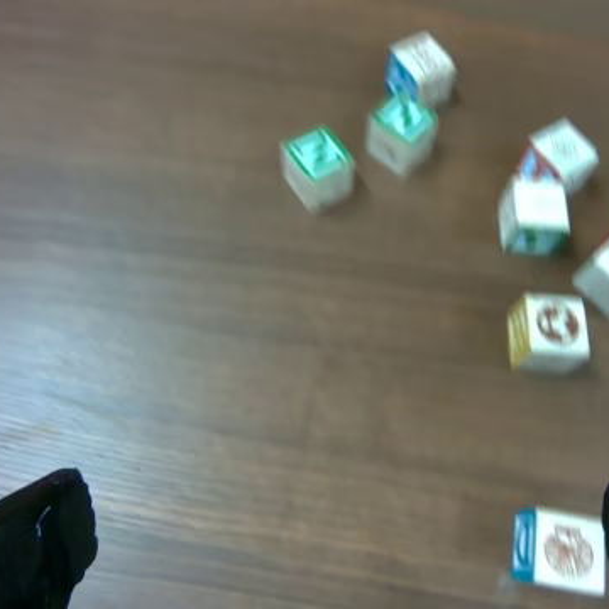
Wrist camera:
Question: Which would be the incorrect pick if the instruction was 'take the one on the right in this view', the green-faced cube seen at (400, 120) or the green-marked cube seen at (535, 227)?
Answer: the green-faced cube

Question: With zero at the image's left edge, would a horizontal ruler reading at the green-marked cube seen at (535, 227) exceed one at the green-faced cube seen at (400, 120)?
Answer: yes

